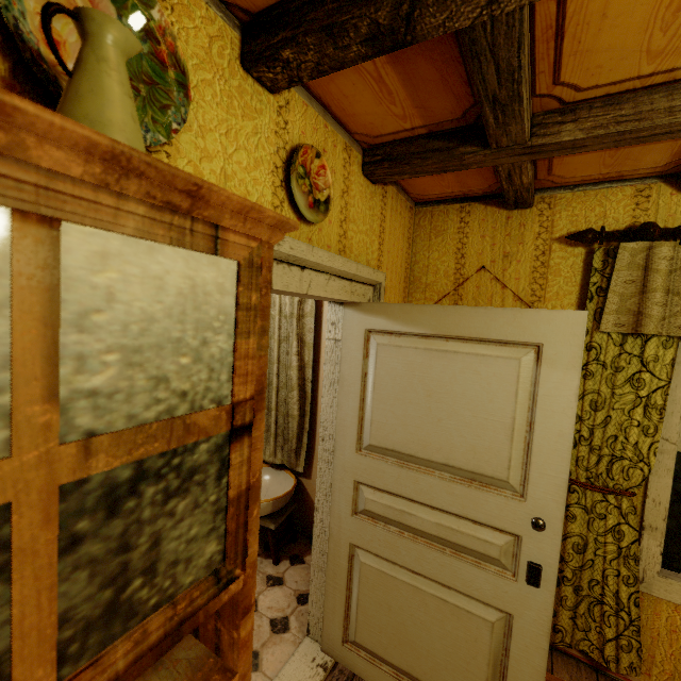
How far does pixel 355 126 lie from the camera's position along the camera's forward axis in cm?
159

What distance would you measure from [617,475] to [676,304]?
96 centimetres

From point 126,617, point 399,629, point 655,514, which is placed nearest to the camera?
point 126,617

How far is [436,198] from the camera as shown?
2.44 meters

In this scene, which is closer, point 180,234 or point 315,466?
point 180,234

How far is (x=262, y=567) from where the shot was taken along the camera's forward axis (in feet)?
8.92

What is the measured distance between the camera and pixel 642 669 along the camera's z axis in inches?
77.3

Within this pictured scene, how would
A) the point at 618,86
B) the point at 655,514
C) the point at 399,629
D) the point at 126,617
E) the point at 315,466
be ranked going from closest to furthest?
the point at 126,617, the point at 618,86, the point at 399,629, the point at 655,514, the point at 315,466

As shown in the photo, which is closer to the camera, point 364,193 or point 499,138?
point 499,138

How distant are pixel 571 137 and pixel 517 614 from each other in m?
2.02

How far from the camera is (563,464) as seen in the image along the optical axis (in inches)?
55.2

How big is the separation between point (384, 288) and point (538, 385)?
96cm

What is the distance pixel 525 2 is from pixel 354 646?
282 cm

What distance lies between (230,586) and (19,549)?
1.21 feet

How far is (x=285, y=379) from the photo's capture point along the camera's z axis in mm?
3143

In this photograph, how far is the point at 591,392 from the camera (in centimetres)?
195

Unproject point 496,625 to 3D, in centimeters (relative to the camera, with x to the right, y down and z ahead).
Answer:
(71, 130, 155)

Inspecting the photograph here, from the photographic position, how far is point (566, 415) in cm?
139

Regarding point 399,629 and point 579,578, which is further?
point 579,578

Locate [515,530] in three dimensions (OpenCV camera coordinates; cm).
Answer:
(77, 84, 150)

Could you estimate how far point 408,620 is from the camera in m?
1.76

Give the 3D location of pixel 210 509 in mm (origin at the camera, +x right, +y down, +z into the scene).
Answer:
(-211, 273, 551)

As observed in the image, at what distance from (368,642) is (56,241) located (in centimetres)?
238
